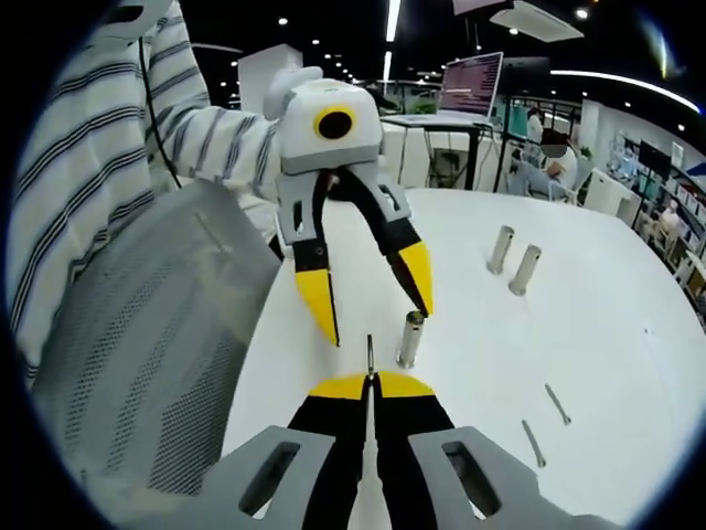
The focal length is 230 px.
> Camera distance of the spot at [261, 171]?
0.230 m
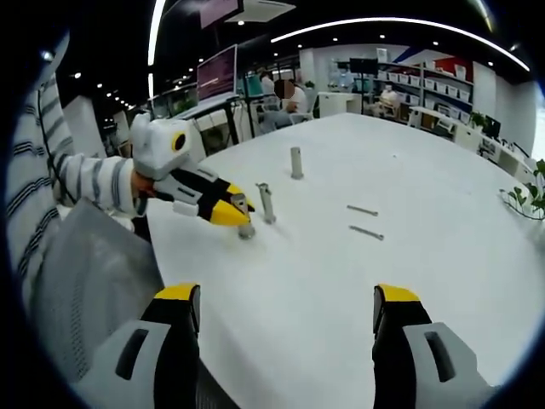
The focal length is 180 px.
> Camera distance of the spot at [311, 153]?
0.473 m
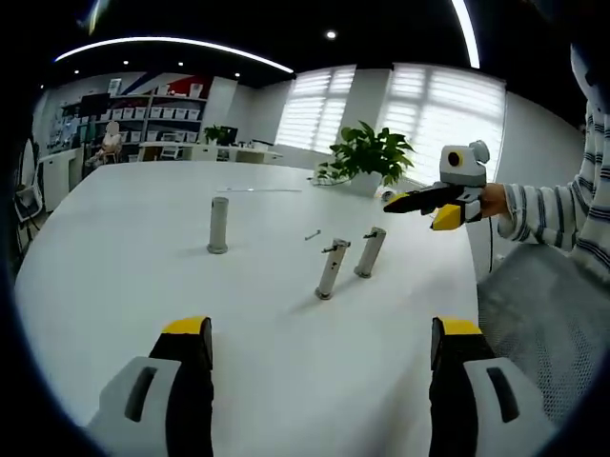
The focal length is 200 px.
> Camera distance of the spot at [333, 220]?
0.452 m
